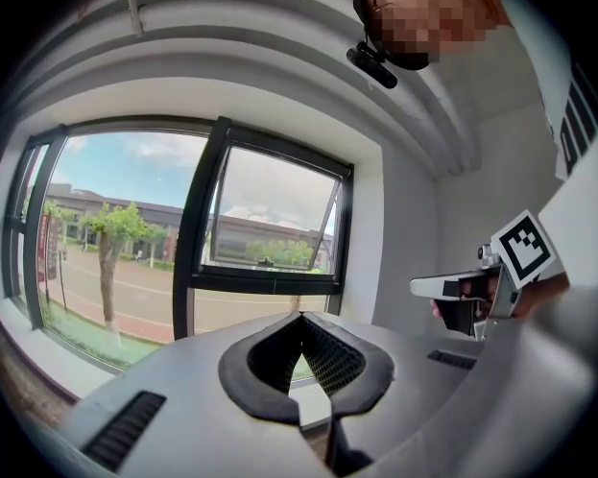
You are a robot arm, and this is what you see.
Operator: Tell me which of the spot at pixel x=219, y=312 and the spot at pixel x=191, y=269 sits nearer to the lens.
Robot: The spot at pixel x=191, y=269.
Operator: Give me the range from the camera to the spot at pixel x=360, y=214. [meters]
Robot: 0.870 meters.
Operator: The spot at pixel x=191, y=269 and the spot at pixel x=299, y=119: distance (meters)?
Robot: 0.941 meters.
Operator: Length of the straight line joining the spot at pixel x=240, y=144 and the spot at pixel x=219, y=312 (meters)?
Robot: 0.989 meters.
